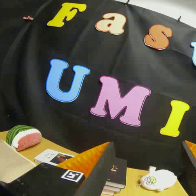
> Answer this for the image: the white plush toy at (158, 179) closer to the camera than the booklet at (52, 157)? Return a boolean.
True
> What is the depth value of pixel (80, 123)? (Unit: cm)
Its depth is about 90.8 centimeters.
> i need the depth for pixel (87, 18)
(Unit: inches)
Approximately 36.5 inches.
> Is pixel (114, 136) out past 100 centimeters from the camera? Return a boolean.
False
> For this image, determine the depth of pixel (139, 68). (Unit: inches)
Looks like 33.7 inches.
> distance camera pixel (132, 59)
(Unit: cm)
That's 86.2 centimeters.
